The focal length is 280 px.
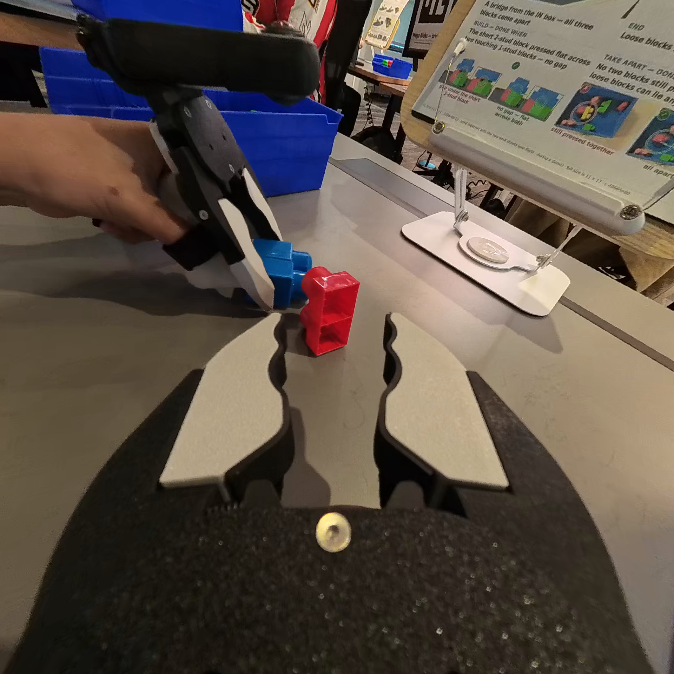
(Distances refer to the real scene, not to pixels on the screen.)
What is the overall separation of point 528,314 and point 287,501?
13.35 inches

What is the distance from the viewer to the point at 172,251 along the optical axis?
0.21 metres

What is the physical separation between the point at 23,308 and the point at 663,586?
46.7 centimetres

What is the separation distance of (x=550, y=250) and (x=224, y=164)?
0.53 metres

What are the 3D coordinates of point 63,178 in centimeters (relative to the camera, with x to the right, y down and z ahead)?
(-16.1, -9.3, 16.6)

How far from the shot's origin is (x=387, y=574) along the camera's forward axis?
0.146 ft

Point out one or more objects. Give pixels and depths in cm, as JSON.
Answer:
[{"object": "white stand", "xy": [489, 252], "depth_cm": 40.8}, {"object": "blue one-stud blocks", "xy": [282, 268], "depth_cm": 24.8}]

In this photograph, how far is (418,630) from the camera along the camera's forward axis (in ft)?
0.13

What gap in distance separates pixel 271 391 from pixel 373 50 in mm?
3969

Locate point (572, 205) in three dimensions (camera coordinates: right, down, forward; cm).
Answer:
(21.1, -11.8, 25.4)

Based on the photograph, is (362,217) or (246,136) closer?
(246,136)

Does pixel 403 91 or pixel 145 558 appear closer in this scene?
pixel 145 558

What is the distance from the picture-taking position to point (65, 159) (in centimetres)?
16.4

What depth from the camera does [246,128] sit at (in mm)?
314

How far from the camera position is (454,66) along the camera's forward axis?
305 millimetres

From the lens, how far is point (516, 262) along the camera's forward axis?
1.350 ft

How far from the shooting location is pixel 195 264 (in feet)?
0.69

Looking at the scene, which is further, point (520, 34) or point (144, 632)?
point (520, 34)
